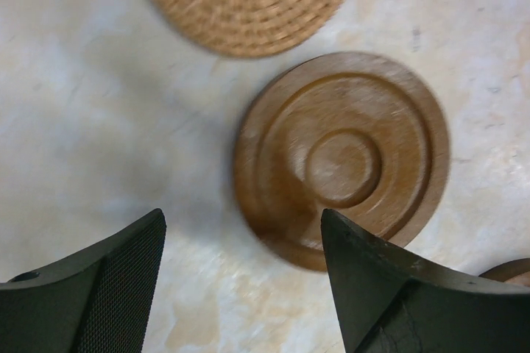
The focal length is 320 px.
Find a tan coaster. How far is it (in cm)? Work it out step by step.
Position in the image: (342, 146)
Endpoints: (235, 190), (446, 125)
Span in the image = sqrt((446 - 235)^2 + (190 - 125)^2) = 221 px
Actual span: about 10.9 cm
Distance = focal length * actual span / span in the image = 320 * 10.9 / 221 = 15.8 cm
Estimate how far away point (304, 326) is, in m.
0.184
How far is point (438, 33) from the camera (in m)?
0.155
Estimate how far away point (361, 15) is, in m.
0.150
